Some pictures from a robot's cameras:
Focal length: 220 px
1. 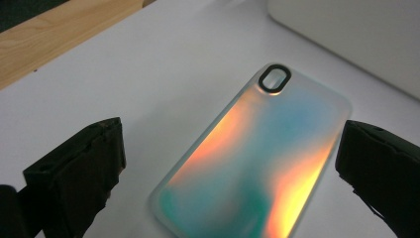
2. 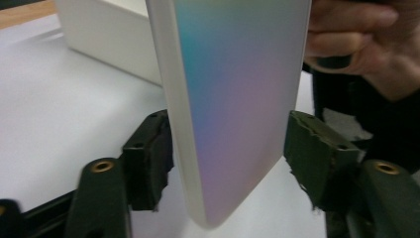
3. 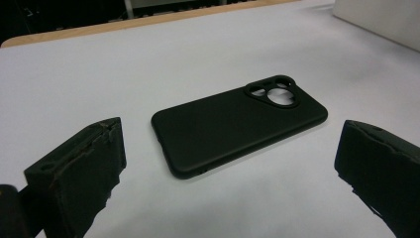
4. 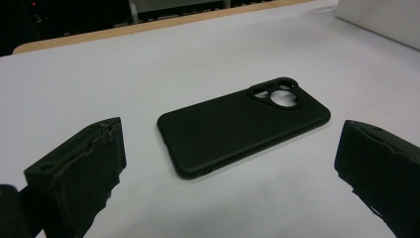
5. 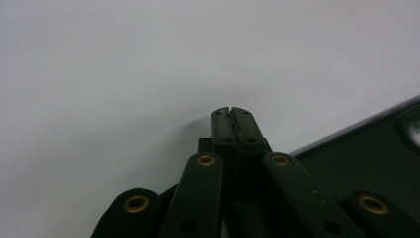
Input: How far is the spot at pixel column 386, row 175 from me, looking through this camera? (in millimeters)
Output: 98 mm
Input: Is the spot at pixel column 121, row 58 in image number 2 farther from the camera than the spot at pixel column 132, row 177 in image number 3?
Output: yes
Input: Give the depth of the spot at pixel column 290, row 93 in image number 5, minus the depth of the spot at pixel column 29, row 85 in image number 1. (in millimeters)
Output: -39 mm
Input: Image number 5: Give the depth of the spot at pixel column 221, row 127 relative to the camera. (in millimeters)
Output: 83 mm
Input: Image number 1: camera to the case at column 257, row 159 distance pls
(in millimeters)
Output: 144 mm
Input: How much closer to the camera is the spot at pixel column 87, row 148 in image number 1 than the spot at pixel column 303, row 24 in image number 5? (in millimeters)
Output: 85 mm
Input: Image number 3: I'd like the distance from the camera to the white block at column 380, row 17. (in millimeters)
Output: 351 mm
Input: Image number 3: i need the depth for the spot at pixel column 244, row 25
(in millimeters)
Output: 384 mm
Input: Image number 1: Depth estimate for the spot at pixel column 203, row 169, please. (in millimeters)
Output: 139 mm
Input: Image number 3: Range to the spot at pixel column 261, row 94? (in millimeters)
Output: 231 mm
